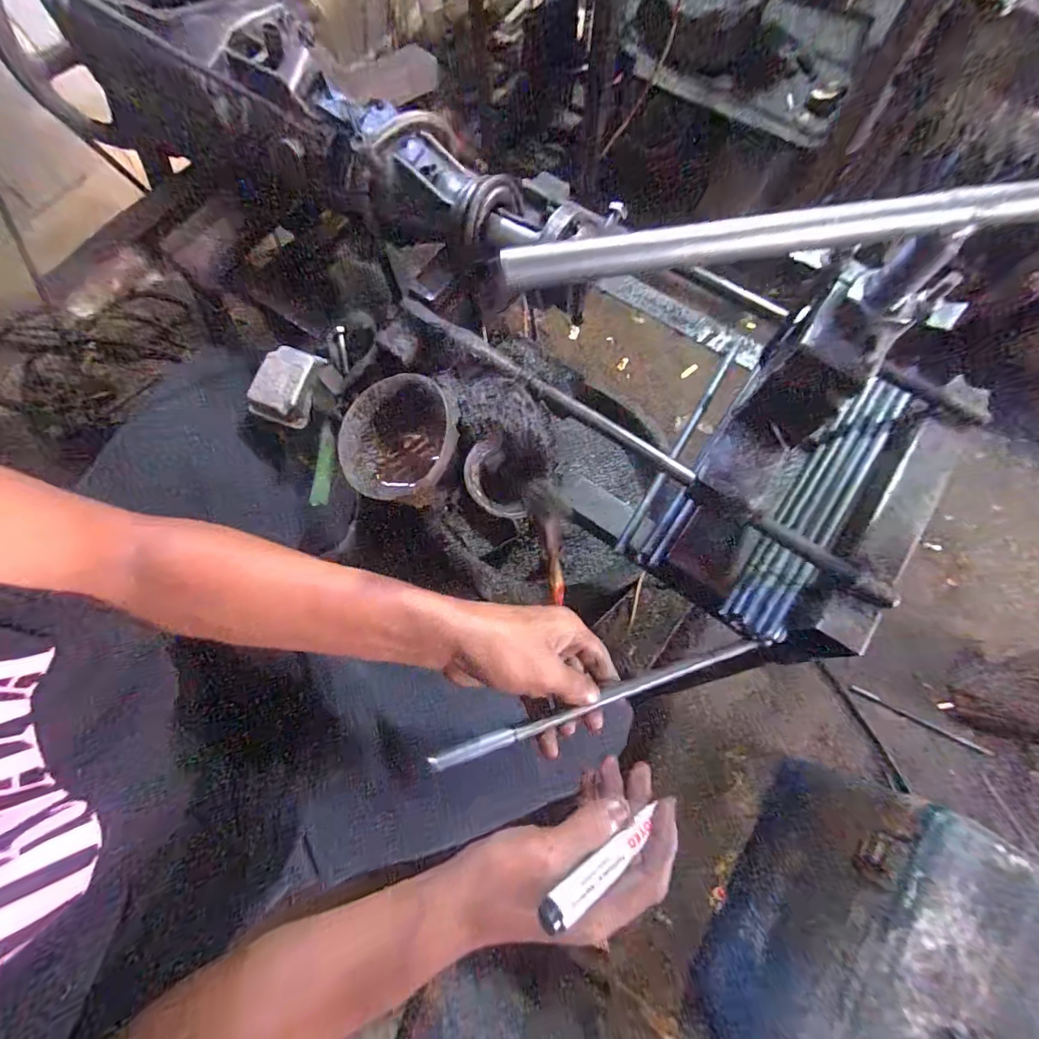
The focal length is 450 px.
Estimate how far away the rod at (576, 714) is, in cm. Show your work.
Edge pixels: (429, 768), (754, 641)
Physical span ≈ 26.5 cm
Span in the image = √((754 − 429)² + (768 − 641)²) = 349 px
Depth = focal length × physical span ÷ span in the image = 450 × 26.5 ÷ 349 = 34.2 cm
